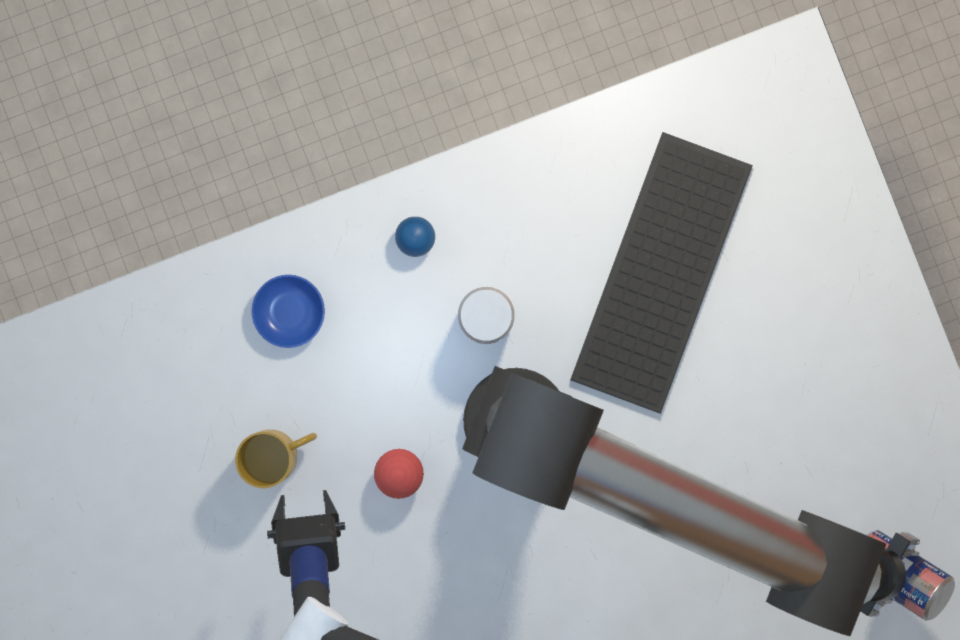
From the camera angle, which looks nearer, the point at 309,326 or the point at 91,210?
the point at 309,326

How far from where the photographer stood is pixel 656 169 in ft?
8.491

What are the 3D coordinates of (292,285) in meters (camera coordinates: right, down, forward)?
(-0.253, -0.047, 2.594)

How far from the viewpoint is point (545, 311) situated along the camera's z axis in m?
2.602

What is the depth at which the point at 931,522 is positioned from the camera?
2596mm

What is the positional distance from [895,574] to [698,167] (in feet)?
1.980

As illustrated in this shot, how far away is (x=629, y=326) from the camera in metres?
2.584

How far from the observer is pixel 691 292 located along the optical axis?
258.5 cm

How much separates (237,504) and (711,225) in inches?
29.20

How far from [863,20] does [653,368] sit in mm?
1241

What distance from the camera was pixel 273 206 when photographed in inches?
139.54

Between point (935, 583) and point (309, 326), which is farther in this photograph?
point (309, 326)

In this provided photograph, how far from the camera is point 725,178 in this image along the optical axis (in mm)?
2588

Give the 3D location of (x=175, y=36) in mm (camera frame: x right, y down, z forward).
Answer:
(-562, -523, 3550)

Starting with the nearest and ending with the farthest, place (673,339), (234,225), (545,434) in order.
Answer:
1. (545,434)
2. (673,339)
3. (234,225)

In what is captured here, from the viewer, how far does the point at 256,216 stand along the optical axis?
11.627 feet

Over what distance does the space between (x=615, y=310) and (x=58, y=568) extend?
82.8 centimetres
